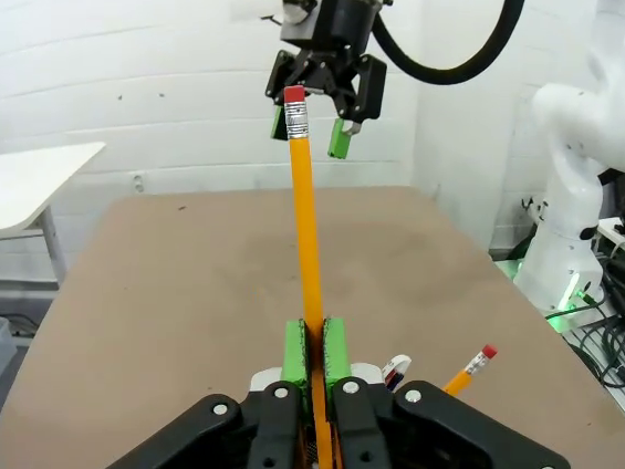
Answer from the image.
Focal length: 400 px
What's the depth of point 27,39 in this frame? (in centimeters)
Approximately 120.0 centimeters.
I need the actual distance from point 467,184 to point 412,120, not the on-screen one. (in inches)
Approximately 16.6 inches.
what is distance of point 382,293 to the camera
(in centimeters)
Approximately 46.7 centimeters.
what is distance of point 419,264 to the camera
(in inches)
Approximately 20.7 inches.
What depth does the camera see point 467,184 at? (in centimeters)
Approximately 174.9 centimeters.
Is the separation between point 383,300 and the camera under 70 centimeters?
Yep.
